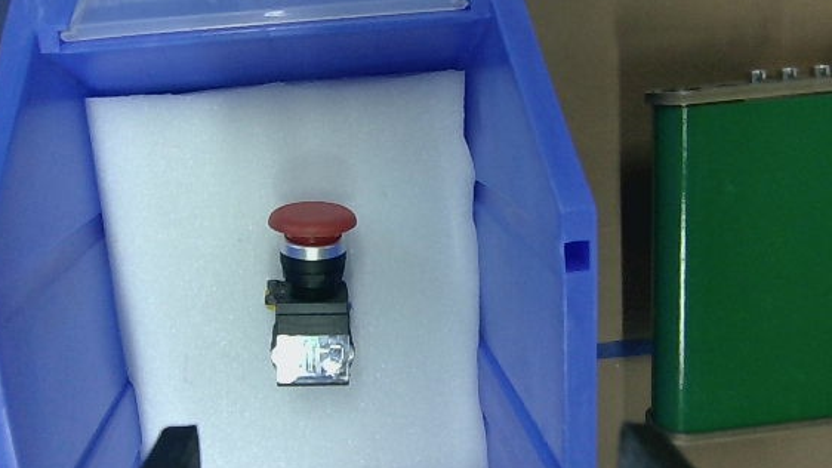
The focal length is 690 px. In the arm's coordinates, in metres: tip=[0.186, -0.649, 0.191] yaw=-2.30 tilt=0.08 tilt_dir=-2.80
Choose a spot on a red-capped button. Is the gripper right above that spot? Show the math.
Red-capped button: pixel (307, 222)
Spot straight below the gripper: (365, 260)
Error right in the picture ≈ -0.026 m
Error up in the picture ≈ 0.025 m
Picture right, in the arm's axes = (cos(yaw), sin(yaw)) = (cos(-2.30), sin(-2.30)) = (-0.666, -0.746)
Picture up, in the arm's axes = (-sin(yaw), cos(yaw)) = (0.746, -0.666)
Move = error right · picture right + error up · picture up = -0.026 · (-0.666, -0.746) + 0.025 · (0.746, -0.666) = (0.036, 0.003) m
Target = tip + move = (0.186, -0.649) + (0.036, 0.003) = (0.222, -0.646) m
Length of the move = √(0.036² + 0.003²) = 0.036 m
Lined up (within 0.02 m)? 0.036 ≥ 0.02, so no
